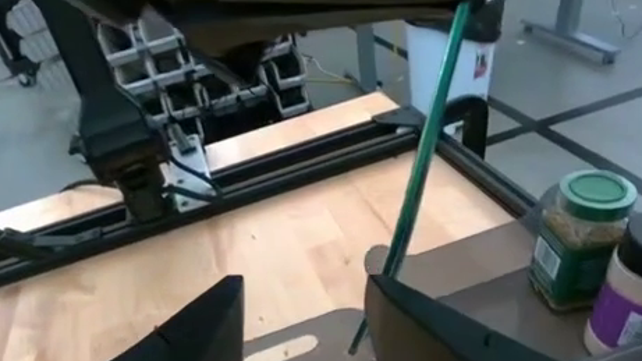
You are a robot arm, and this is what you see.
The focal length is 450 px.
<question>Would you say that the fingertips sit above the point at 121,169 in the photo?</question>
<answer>No.</answer>
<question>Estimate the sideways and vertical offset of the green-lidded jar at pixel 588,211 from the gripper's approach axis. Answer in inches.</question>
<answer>It's 8.2in right and 1.8in down.</answer>
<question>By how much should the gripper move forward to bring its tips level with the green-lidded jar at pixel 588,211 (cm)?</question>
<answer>Roughly 18.3cm.</answer>
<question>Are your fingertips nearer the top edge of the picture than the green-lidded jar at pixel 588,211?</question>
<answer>No.</answer>
